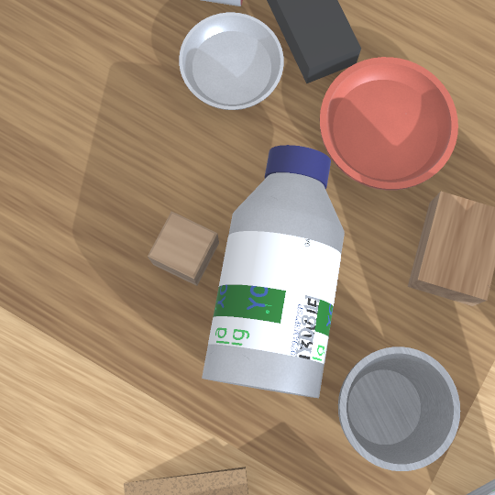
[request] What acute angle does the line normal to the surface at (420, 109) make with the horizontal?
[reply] 90°.
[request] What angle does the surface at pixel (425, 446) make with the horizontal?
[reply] 83°.
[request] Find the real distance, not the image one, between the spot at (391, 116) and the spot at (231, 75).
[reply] 86 millimetres.
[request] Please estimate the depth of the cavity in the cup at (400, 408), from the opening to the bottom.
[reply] 37 millimetres.
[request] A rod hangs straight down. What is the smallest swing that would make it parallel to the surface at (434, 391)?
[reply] 10°.
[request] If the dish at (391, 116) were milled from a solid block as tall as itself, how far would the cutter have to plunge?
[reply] 10 millimetres.
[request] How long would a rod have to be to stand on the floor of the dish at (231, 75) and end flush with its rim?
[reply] 8 millimetres.
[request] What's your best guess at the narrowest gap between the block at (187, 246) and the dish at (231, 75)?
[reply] 61 millimetres.
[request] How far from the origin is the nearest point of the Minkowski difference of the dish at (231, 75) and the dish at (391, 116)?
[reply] 25 millimetres.
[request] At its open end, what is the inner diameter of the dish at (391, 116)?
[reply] 64 millimetres.
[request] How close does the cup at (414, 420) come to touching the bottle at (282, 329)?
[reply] 9 millimetres.
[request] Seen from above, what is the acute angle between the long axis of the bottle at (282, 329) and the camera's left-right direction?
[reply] 80°.
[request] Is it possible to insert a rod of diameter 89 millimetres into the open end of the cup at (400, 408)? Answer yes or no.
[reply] No.
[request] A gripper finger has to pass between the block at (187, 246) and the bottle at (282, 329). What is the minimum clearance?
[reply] 6 millimetres.
